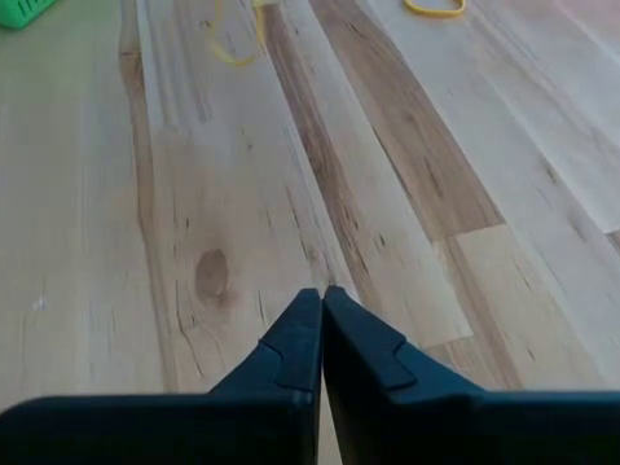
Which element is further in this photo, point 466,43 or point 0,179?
point 466,43

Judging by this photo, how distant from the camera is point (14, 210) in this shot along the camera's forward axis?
0.718ft

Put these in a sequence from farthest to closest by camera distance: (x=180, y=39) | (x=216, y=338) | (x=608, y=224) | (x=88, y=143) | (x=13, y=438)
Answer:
1. (x=180, y=39)
2. (x=88, y=143)
3. (x=608, y=224)
4. (x=216, y=338)
5. (x=13, y=438)

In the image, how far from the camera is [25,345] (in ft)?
0.595

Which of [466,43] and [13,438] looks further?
[466,43]

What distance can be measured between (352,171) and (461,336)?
0.103 meters

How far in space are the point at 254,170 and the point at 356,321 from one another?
0.555ft

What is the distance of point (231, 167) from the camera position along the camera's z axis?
23.9 centimetres

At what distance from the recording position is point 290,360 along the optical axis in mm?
65

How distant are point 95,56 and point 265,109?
13.7 cm

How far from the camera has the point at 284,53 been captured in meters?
0.293

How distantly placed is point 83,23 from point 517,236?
1.097ft

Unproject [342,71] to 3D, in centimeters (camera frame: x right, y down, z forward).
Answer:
(2.1, -10.8, 28.4)

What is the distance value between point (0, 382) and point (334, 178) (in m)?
0.188

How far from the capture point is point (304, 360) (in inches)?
2.58

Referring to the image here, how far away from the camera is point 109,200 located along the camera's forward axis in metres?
0.224

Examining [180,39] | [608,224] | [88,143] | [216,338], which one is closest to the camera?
[216,338]

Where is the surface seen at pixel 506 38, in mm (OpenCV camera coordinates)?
(139, -138, 305)

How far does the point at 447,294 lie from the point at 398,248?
0.032 m

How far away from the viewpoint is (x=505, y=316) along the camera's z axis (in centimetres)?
19.7

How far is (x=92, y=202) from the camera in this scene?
0.732ft

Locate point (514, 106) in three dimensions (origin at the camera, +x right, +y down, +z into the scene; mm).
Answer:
(127, -78, 269)

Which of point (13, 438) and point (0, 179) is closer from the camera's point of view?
point (13, 438)
